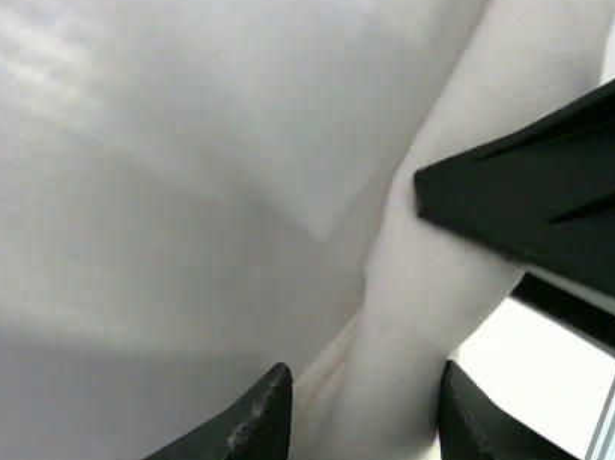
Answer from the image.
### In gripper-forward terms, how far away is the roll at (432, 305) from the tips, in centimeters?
approximately 1.3 centimeters

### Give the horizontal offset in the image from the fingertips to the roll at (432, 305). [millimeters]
right: 19 millimeters

